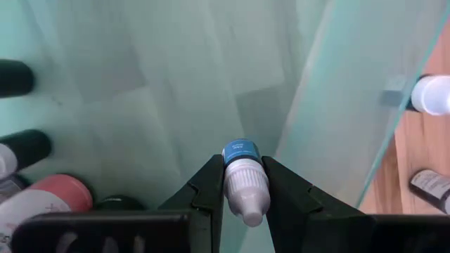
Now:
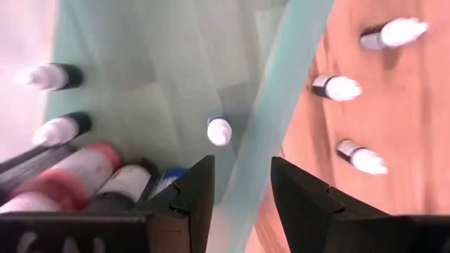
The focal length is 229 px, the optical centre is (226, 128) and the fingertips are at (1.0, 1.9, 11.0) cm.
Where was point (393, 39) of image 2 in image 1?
out of view
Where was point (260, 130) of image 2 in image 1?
[297, 156]
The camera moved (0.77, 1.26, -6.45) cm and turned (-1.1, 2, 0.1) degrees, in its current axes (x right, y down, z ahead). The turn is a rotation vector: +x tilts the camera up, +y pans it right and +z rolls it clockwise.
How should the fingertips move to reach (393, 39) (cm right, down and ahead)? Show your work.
In image 1: out of view, so can't triangulate
Depth by eye ≈ 15.9 cm
Right of the camera ≈ 11.8 cm
Down from the camera ≈ -6.3 cm
From the fingertips = (right, down, depth) - fingertips = (11.8, -6.3, 15.9) - (1.0, 1.9, 11.0) = (10.8, -8.2, 4.9) cm
Between the fingers? no
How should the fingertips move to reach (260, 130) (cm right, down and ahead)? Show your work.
In image 1: (297, 156)
Lens distortion: small
Without the rotation = (297, 156) rotated by (1.1, -2, -0.1) degrees = (288, 151)
Shift in x = 288 - 260 = 28 px
Pixels from centre = 288 - 226 = 62 px
Depth = (focal length * move right - pixels from centre * move ahead) / shift = (229 * 0.77 - 62 * (-6.45)) / 28 = (176.33 - (-399.9)) / 28 = 576.23 / 28 = 20.6 cm
Right of the camera = (x - centre x) * depth / focal length = (260 - 226) * 20.6 / 229 = 3.1 cm
Down from the camera = (y - centre y) * depth / focal length = (130 - 128) * 20.6 / 229 = 0.2 cm
From the fingertips = (right, down, depth) - fingertips = (3.1, 0.2, 20.6) - (1.0, 1.9, 11.0) = (2.1, -1.7, 9.6) cm
Between the fingers? no
